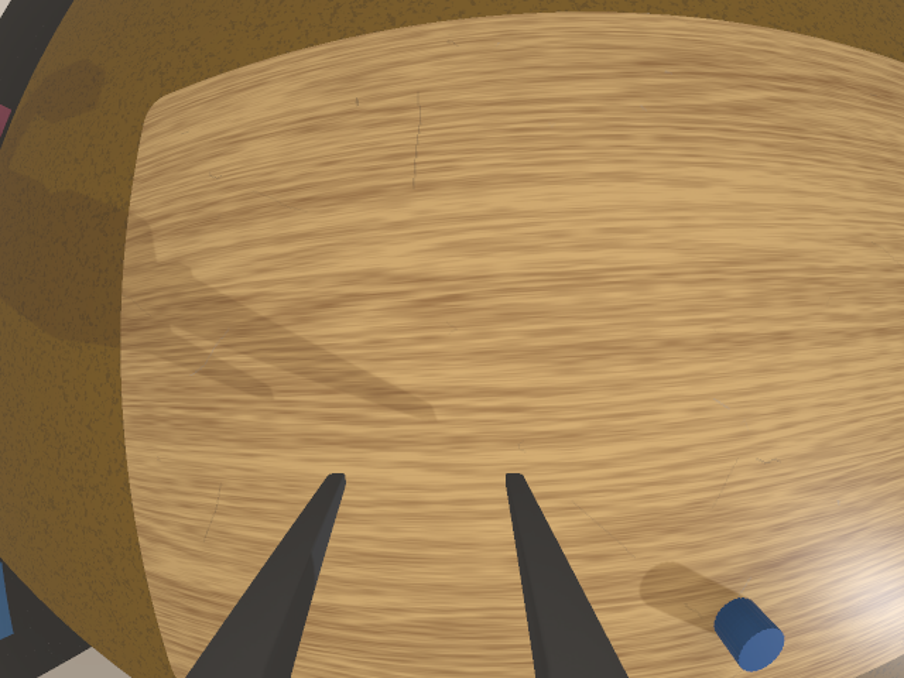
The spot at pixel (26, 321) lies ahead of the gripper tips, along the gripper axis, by 86 mm.
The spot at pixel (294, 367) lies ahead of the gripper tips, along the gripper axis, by 47 mm.
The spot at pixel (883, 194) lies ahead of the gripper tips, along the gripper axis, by 37 mm.
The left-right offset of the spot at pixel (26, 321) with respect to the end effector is 282 mm left.
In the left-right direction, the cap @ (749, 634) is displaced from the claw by 125 mm right.
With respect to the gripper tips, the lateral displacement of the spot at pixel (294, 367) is 57 mm left.
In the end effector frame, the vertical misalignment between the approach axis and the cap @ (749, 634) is 59 mm down.
